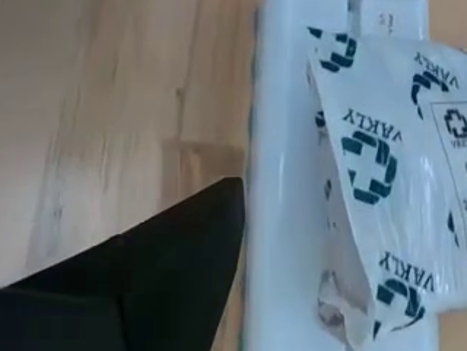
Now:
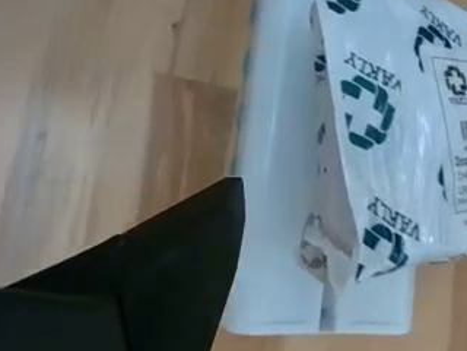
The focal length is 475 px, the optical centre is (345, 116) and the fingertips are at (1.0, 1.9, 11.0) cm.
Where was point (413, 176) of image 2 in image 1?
[422, 226]
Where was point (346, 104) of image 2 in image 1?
[348, 161]
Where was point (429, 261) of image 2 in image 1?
[449, 309]
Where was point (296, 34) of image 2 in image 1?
[296, 91]
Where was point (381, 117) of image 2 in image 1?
[384, 170]
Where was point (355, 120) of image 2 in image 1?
[358, 176]
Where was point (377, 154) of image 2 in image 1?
[383, 208]
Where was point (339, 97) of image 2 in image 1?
[340, 155]
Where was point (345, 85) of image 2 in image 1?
[345, 142]
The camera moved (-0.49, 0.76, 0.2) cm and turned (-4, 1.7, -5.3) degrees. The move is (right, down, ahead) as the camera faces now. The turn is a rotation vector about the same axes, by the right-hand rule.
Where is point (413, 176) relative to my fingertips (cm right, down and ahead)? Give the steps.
Match in image 1: (422, 226)
Lens distortion: small
Without the rotation = (422, 226) rotated by (4, -1.7, 5.3) degrees = (398, 197)
Shift in y = 197 − 176 = 21 px
Pixels from centre = 197 − 116 = 81 px
Depth = (focal length × move down − pixels from centre × move ahead) / shift = (475 × 0.76 − 81 × 0.2) / 21 = (361 − 16.2) / 21 = 344.8 / 21 = 16.4 cm
Right of the camera = (x − centre x) × depth / focal length = (413 − 345) × 16.4 / 475 = 2.3 cm
Down from the camera = (y − centre y) × depth / focal length = (176 − 116) × 16.4 / 475 = 2.1 cm
From the fingertips = (right, down, depth) − fingertips = (2.3, 2.1, 16.4) − (1.0, 1.9, 11.0) = (1.3, 0.2, 5.4) cm
Between the fingers? no
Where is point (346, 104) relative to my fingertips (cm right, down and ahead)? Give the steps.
Match in image 1: (348, 161)
Lens distortion: small
Without the rotation = (348, 161) rotated by (4, -1.7, 5.3) degrees = (331, 127)
Shift in y = 127 − 104 = 23 px
Pixels from centre = 127 − 116 = 11 px
Depth = (focal length × move down − pixels from centre × move ahead) / shift = (475 × 0.76 − 11 × 0.2) / 23 = (361 − 2.2) / 23 = 358.8 / 23 = 15.6 cm
Right of the camera = (x − centre x) × depth / focal length = (346 − 345) × 15.6 / 475 = 0.0 cm
Down from the camera = (y − centre y) × depth / focal length = (104 − 116) × 15.6 / 475 = -0.4 cm
From the fingertips = (right, down, depth) − fingertips = (0.0, -0.4, 15.6) − (1.0, 1.9, 11.0) = (-1.0, -2.3, 4.6) cm
Between the fingers? no
